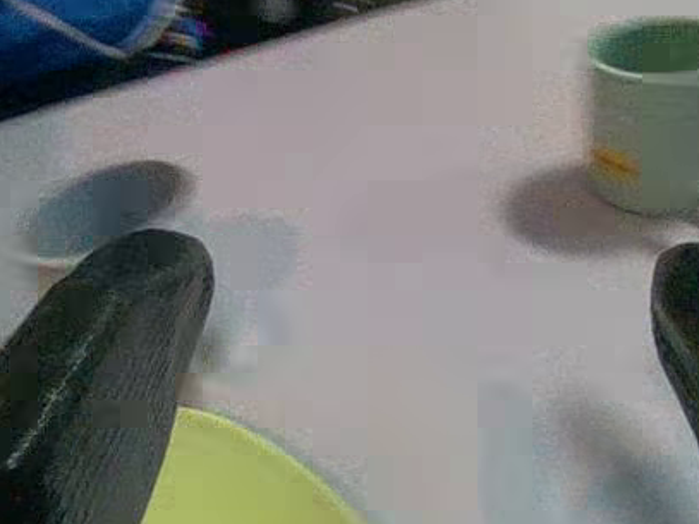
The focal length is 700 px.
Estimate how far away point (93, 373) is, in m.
0.07
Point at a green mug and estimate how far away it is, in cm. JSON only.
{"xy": [670, 78], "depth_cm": 31.0}
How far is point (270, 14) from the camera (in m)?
0.96
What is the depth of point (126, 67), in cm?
73.0
